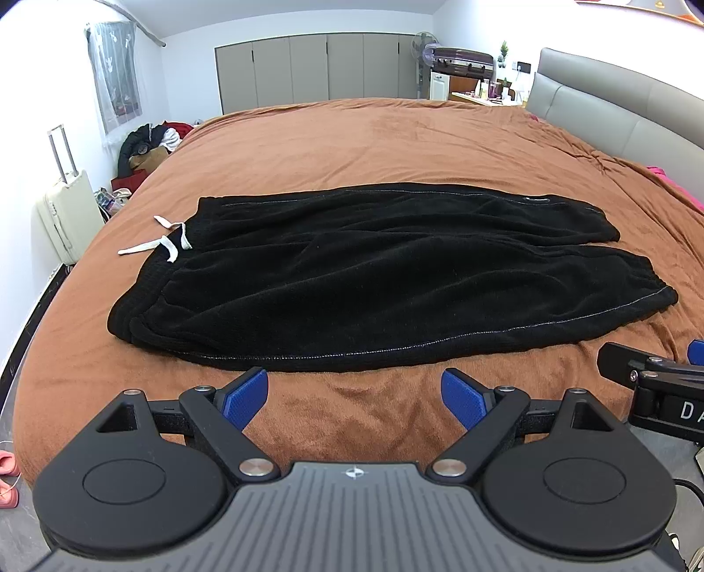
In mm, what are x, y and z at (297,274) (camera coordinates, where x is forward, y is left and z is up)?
(416, 73, 26)

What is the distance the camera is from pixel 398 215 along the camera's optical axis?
55.2 centimetres

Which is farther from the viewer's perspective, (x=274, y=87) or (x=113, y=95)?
(x=274, y=87)

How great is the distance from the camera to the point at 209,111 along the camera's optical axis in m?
2.938

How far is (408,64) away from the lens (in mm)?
2935

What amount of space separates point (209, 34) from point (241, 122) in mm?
2571

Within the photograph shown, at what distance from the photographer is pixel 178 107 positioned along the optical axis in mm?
2822

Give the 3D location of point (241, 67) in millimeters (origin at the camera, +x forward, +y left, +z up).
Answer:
(2720, 1202, 2424)

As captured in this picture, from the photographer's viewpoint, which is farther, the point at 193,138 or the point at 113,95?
the point at 113,95

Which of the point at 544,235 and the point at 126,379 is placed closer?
the point at 126,379

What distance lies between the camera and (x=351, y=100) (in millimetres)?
1370

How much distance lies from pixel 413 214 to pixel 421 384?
1.116 ft

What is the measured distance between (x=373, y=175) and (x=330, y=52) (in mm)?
3118

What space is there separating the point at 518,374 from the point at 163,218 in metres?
0.679

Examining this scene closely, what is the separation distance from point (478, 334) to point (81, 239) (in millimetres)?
1904

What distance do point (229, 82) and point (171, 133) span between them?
45.98 inches

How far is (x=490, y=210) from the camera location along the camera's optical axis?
1.869 ft

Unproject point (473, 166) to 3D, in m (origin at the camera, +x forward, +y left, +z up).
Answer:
(0.753, -0.305, 0.328)

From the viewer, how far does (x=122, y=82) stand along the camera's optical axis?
5.791 feet

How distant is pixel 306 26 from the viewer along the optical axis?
2546mm

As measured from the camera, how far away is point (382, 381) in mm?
301

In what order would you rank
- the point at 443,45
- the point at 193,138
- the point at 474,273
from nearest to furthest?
1. the point at 474,273
2. the point at 193,138
3. the point at 443,45

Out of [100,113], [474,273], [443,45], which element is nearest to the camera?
[474,273]
